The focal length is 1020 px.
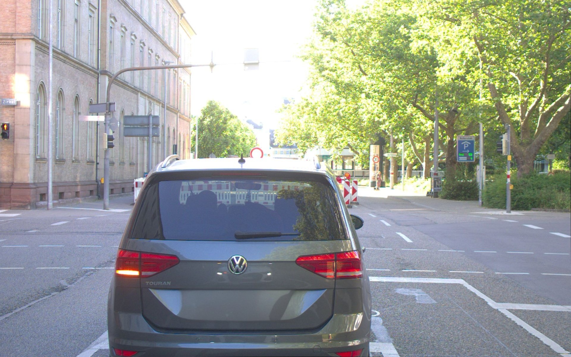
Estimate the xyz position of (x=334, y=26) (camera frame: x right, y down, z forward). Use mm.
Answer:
(3073, -8870, 61125)

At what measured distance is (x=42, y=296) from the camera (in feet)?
40.3

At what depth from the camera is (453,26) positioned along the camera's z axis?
46.5 m

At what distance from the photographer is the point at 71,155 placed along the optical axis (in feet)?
134

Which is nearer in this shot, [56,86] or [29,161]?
[29,161]

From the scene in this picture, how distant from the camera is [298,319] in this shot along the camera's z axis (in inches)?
241

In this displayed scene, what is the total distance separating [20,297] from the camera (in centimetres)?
1219

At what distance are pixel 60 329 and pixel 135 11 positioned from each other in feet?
149

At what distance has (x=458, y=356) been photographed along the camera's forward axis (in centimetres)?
854

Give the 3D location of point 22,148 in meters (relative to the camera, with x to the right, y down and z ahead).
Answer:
(-9.05, -0.91, 35.34)

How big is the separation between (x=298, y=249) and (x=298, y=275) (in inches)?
6.4

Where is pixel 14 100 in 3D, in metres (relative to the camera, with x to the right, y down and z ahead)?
(-9.23, -2.53, 34.97)

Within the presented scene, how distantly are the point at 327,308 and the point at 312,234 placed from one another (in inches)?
17.9

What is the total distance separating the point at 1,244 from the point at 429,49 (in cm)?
3062

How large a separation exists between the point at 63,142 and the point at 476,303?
29178 mm

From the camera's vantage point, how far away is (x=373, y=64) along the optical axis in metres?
63.3

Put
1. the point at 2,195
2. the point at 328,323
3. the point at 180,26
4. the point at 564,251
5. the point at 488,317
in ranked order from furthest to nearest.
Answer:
the point at 180,26 → the point at 2,195 → the point at 564,251 → the point at 488,317 → the point at 328,323

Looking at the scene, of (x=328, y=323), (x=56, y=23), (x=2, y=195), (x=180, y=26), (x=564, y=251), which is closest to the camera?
(x=328, y=323)

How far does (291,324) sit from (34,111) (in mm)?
30542

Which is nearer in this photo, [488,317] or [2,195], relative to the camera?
[488,317]

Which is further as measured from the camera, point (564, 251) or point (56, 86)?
point (56, 86)

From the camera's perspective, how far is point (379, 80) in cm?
6447

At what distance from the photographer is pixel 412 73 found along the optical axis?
5671 cm
